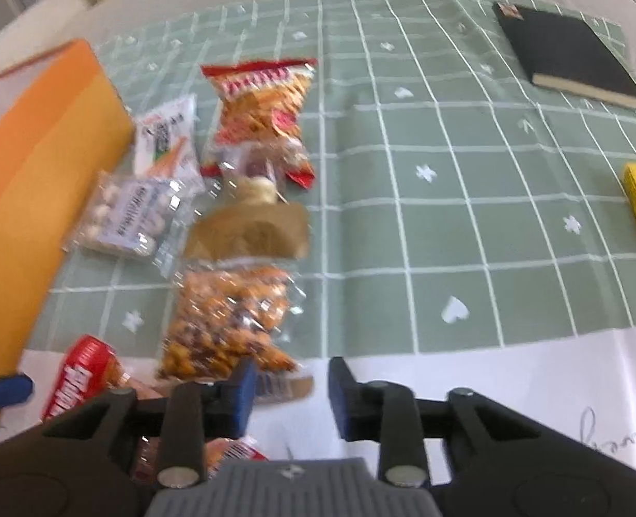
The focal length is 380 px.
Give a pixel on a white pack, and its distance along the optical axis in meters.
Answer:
(164, 134), 0.299 meters

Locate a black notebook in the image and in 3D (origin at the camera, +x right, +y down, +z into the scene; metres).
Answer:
[567, 55], at (0.269, -0.219, 0.309)

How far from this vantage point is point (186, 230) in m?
0.248

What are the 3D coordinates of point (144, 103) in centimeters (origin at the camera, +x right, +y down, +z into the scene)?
(-18.1, -16.7, 35.8)

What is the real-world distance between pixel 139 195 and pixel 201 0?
1.630 feet

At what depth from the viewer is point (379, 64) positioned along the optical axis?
13.07 inches

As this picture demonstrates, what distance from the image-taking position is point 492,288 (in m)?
0.200

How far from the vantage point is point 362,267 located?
0.217 metres

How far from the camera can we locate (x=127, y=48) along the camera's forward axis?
0.484 m

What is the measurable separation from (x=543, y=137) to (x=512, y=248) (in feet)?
0.388

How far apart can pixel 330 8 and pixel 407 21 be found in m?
0.114

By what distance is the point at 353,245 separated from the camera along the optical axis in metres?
0.225

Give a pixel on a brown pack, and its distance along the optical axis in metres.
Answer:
(246, 235), 0.208 metres

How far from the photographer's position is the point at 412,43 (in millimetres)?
353

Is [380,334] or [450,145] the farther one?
[450,145]

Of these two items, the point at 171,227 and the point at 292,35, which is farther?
the point at 292,35

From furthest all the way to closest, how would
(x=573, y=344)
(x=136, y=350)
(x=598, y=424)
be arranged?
(x=136, y=350), (x=573, y=344), (x=598, y=424)

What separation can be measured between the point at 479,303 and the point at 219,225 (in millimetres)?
149

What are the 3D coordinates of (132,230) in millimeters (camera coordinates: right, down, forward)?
(-120, -19, 232)

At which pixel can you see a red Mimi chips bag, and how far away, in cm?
(262, 101), 23.1 cm

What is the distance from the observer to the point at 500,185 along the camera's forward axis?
0.778 ft
